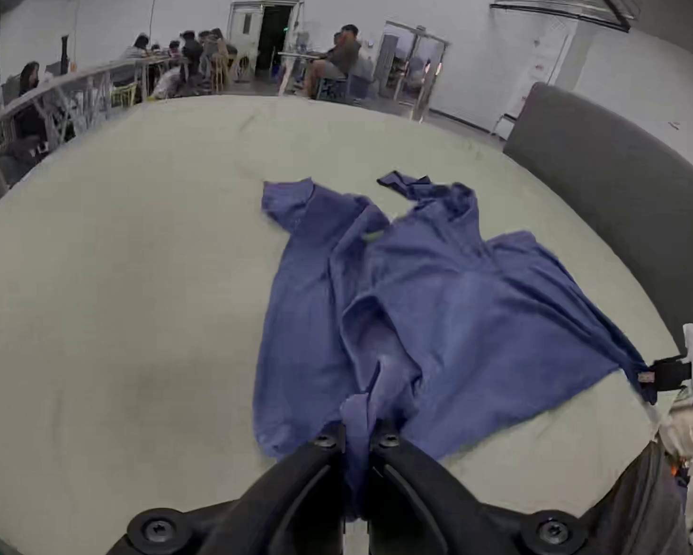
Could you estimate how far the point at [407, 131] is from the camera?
89.8 centimeters
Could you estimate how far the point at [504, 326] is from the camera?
26.0 centimeters
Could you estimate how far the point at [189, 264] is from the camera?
24.8 centimeters
